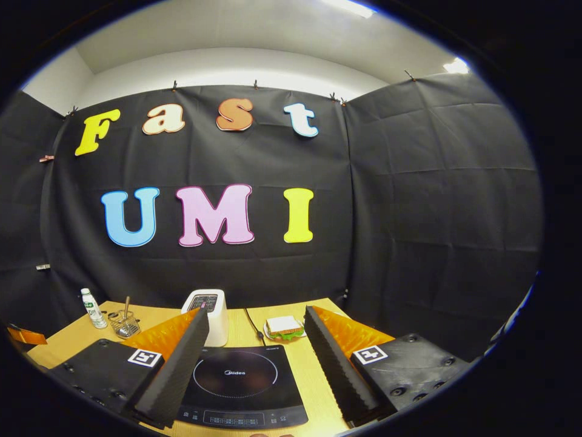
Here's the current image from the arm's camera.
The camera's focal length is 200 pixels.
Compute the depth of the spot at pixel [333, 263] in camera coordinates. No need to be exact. 108 centimetres
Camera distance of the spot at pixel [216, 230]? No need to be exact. 84 centimetres
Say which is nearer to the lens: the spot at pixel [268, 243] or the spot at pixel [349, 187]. the spot at pixel [268, 243]
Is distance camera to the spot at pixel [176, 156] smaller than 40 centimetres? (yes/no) no
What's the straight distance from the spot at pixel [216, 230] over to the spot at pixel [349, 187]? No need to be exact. 80 centimetres
